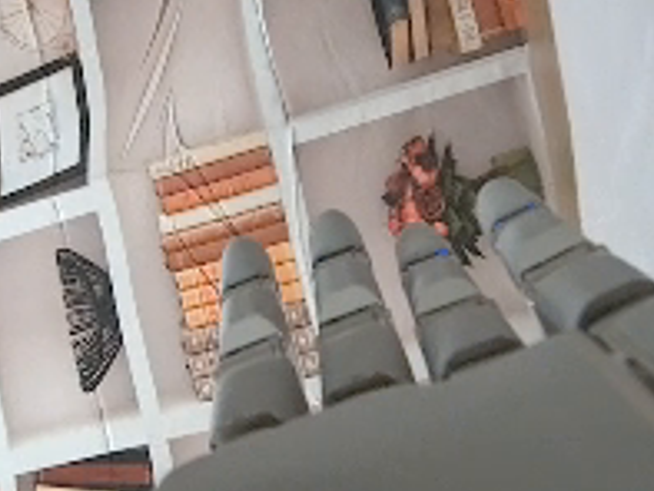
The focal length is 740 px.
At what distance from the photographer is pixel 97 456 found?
0.600 metres

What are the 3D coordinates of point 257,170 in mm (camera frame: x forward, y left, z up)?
(585, 59, 56)

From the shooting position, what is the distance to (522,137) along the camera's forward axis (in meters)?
0.567

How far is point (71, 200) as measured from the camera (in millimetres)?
603

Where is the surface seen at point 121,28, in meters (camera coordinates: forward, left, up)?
(0.606, 0.178, 0.171)

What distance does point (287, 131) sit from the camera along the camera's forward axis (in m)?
0.582

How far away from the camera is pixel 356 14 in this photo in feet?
1.882

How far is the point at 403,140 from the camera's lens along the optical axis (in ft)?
1.886

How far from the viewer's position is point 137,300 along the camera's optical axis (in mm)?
598

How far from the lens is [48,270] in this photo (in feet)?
1.994

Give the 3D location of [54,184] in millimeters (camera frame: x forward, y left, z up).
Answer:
(606, 234, 49)

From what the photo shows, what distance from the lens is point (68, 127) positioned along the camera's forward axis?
1.997 ft
